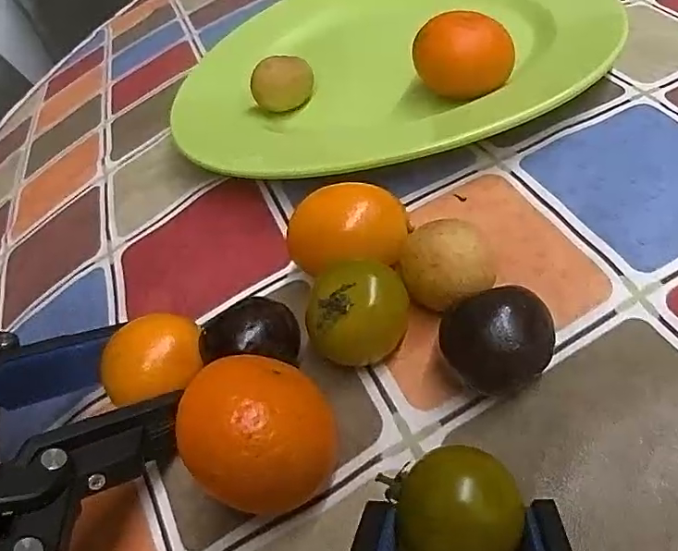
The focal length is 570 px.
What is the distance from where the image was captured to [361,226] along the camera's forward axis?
0.163 metres

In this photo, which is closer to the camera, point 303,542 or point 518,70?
point 303,542

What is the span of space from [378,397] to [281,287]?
0.189 feet

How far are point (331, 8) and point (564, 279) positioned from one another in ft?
0.792

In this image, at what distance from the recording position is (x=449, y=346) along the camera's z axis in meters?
0.137

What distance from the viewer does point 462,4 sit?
0.290m

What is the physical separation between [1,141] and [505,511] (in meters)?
0.519

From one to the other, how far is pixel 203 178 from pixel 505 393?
173 mm

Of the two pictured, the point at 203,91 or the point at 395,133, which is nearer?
the point at 395,133

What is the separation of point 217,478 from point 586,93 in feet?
0.655

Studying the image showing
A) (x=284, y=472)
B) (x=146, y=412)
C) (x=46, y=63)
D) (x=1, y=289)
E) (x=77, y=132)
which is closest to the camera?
(x=284, y=472)

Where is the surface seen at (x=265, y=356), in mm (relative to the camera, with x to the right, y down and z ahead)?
(-18, 19, 139)

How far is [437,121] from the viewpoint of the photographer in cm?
20.2

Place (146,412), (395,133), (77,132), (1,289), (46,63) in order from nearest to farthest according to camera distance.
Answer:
(146,412) < (395,133) < (1,289) < (77,132) < (46,63)

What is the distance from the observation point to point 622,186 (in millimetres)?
174

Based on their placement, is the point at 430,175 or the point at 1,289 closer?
the point at 430,175

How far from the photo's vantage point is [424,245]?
0.504ft

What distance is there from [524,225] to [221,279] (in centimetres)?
10.7

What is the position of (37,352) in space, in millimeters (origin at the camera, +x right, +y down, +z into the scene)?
(-94, 19, 157)

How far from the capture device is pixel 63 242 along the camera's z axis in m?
0.271

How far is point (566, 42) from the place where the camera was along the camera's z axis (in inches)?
8.67

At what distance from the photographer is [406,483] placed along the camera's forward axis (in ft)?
0.364

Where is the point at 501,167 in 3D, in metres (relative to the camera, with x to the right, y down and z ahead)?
(0.057, -0.040, 0.197)
